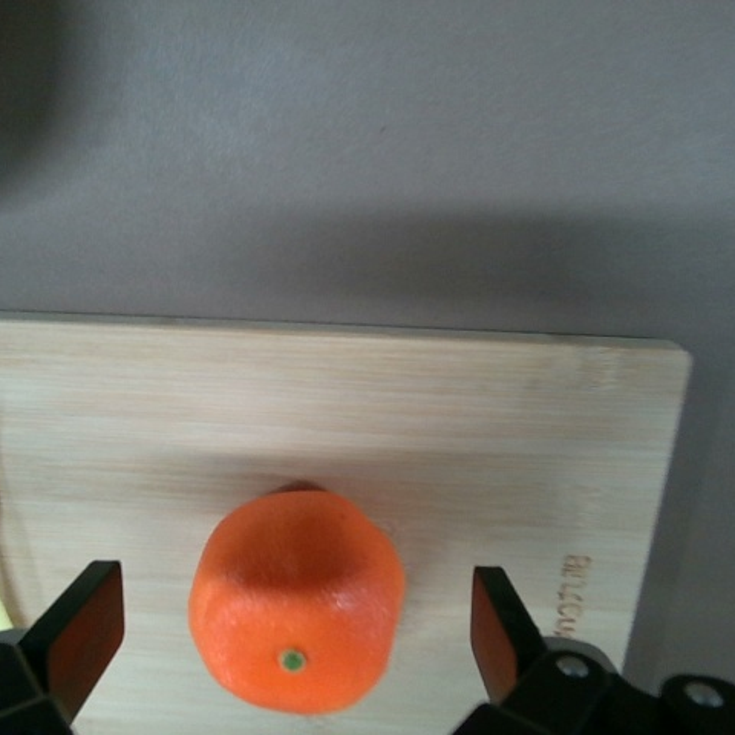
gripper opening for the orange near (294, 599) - 6.8 cm.
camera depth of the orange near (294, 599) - 18.0 cm.
